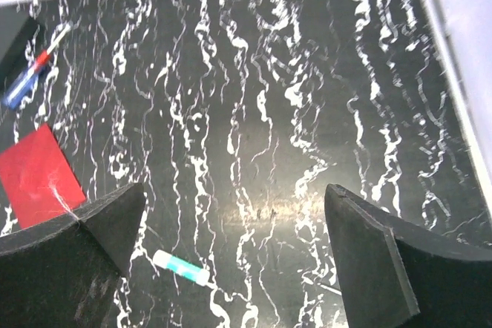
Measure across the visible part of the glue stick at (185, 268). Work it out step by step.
True size: about 8.7 cm
Edges: (154, 254), (207, 279)
Apparent size = sqrt((207 - 154)^2 + (279 - 254)^2) = 59 px
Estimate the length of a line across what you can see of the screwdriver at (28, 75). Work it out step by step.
True size: about 19.2 cm
Edges: (6, 105), (69, 23)
Apparent size = sqrt((69 - 6)^2 + (105 - 23)^2) = 103 px
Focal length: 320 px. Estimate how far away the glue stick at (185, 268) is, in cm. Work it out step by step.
Depth = focal length * true size / apparent size = 320 * 8.7 / 59 = 47.2 cm
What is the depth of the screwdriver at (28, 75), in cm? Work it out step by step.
Depth = focal length * true size / apparent size = 320 * 19.2 / 103 = 59.7 cm
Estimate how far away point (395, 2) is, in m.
0.547
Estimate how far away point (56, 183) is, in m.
0.517
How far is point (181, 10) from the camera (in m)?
0.595
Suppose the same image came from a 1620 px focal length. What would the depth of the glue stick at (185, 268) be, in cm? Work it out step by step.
Depth = focal length * true size / apparent size = 1620 * 8.7 / 59 = 238.9 cm
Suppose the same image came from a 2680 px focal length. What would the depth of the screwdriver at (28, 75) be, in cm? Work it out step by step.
Depth = focal length * true size / apparent size = 2680 * 19.2 / 103 = 499.6 cm
